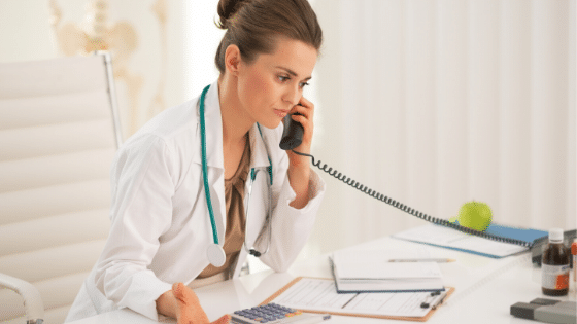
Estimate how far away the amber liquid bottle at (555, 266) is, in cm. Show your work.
Edge pixels: (555, 228), (555, 296)
Physical size across the line of sight ≈ 11.9 cm
Size in pixels = 296 - 228 = 68 px
Focal length ≈ 1220 px
Depth = focal length · physical size / size in pixels = 1220 · 11.9 / 68 = 213.5 cm
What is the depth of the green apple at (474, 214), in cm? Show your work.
Edge pixels: (456, 216), (492, 216)
Physical size across the line of sight ≈ 7.5 cm
Size in pixels = 492 - 456 = 36 px
Depth = focal length · physical size / size in pixels = 1220 · 7.5 / 36 = 254.2 cm
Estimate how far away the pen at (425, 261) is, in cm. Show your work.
Edge pixels: (388, 260), (455, 260)
Physical size across the line of sight ≈ 12.6 cm
Size in pixels = 455 - 388 = 67 px
Depth = focal length · physical size / size in pixels = 1220 · 12.6 / 67 = 229.4 cm
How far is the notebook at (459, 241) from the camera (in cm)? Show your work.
Edge pixels: (406, 230), (521, 252)
Physical size across the line of sight ≈ 24.4 cm
Size in pixels = √((521 - 406)² + (252 - 230)²) = 117 px
Depth = focal length · physical size / size in pixels = 1220 · 24.4 / 117 = 254.4 cm
